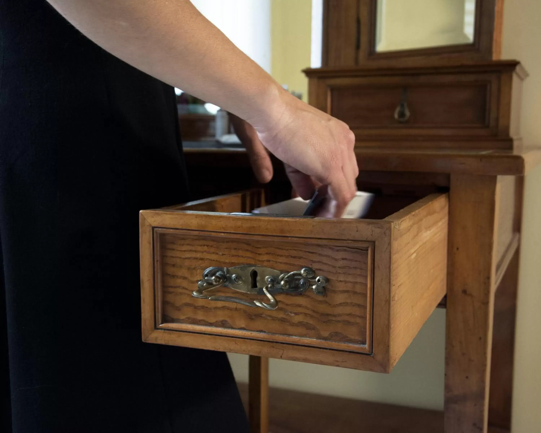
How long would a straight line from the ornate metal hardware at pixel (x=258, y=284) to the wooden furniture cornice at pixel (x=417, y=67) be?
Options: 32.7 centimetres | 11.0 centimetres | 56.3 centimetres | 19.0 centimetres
56.3 centimetres
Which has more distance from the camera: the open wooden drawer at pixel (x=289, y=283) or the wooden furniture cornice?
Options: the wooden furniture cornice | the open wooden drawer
the wooden furniture cornice
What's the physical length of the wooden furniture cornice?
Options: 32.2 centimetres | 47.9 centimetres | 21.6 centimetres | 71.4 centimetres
32.2 centimetres
